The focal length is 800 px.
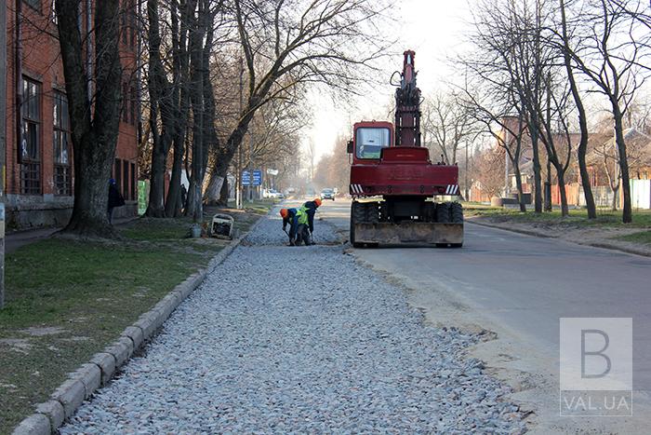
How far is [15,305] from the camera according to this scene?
9.66 metres

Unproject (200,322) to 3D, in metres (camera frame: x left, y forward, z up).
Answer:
(1.59, 10.26, -1.34)

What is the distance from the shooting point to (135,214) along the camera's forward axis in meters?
39.8

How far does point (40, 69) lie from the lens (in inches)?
984

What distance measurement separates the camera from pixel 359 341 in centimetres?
888

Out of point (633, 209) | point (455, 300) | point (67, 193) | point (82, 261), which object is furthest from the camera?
point (633, 209)

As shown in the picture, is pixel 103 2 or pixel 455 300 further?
pixel 103 2

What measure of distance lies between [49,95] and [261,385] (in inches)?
827

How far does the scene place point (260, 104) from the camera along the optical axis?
112ft

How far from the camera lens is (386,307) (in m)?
11.2

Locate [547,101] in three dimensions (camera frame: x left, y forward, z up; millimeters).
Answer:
(-10355, 37562, 5427)

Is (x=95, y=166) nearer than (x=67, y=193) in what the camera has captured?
Yes

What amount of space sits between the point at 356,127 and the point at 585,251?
7.84 meters

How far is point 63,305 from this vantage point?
9984 millimetres

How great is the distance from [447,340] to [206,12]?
12.7 meters

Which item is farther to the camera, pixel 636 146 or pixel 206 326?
pixel 636 146

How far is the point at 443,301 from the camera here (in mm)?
11625

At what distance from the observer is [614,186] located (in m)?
52.8

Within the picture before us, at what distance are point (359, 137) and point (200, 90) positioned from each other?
5456 millimetres

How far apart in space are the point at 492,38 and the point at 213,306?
2209 cm

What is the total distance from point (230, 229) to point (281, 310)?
14.1 m

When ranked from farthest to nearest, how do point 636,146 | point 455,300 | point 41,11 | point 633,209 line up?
1. point 636,146
2. point 633,209
3. point 41,11
4. point 455,300

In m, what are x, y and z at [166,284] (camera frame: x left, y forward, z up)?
(2.53, 12.82, -1.07)
